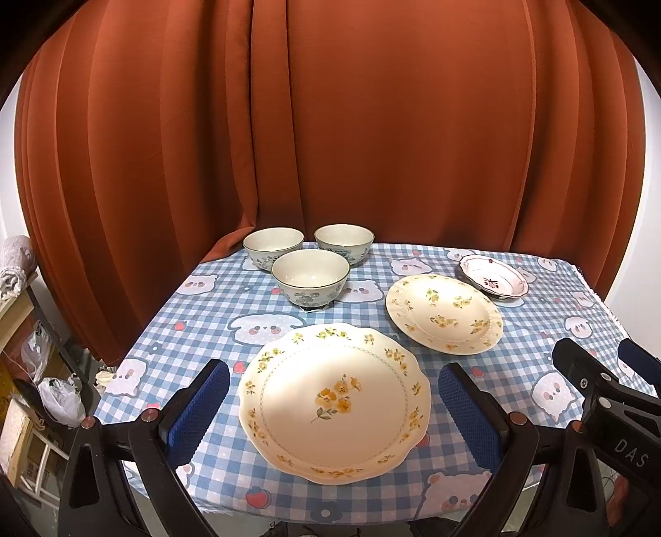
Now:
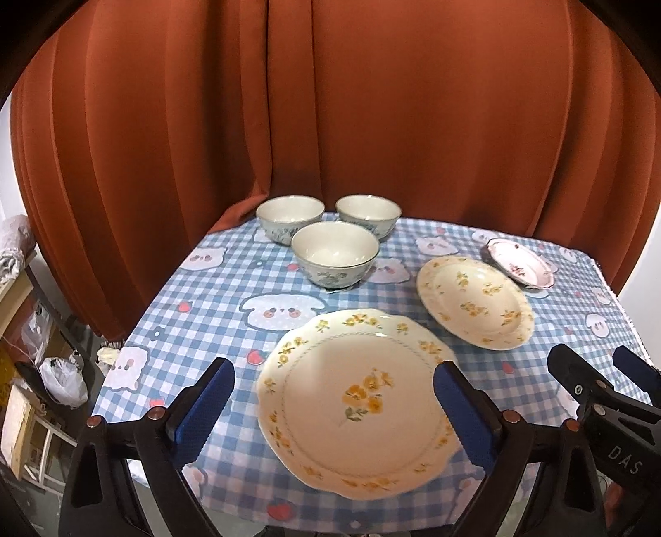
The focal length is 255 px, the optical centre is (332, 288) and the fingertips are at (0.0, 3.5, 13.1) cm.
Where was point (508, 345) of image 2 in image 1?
[473, 351]
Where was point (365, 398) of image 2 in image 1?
[335, 400]
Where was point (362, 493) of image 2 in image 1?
[328, 479]
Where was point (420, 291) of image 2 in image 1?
[388, 306]
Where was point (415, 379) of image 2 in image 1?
[382, 383]
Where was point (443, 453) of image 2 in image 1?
[405, 447]
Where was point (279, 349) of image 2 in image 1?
[259, 357]
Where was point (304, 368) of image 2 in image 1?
[281, 374]
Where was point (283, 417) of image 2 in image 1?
[261, 414]
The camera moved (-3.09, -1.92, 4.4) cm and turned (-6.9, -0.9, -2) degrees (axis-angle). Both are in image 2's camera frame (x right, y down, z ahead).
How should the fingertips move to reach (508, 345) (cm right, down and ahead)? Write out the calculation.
Same point in image 1: (473, 351)
Lens distortion: too large to triangulate
Estimated depth ≈ 26.7 cm
Right of the camera ≈ 22.7 cm
Down from the camera ≈ 7.4 cm
Offset = (right, down, depth) − fingertips = (22.7, 7.4, 26.7) − (0.0, 3.5, 13.1) = (22.7, 3.9, 13.6) cm
Is that point where the fingertips would close? no
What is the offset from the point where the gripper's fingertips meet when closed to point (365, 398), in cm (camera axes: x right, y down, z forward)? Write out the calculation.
Same point in image 1: (335, 400)
Lens distortion: small
With the camera's turn undone = (335, 400) rotated by (6.9, 0.9, 2) degrees = (336, 365)
Shift in y = 365 − 398 = -33 px
Pixels from centre = 365 − 288 = 77 px
Depth = (focal length × move down − pixels from centre × move ahead) / shift = (255 × (-1.92) − 77 × 4.4) / (-33) = (-489.6 − 338.8) / (-33) = -828.4 / (-33) = 25.1 cm
Right of the camera ≈ 3.5 cm
Down from the camera ≈ 11.6 cm
Offset = (right, down, depth) − fingertips = (3.5, 11.6, 25.1) − (0.0, 3.5, 13.1) = (3.5, 8.1, 12.0) cm
Is that point where the fingertips would close? no
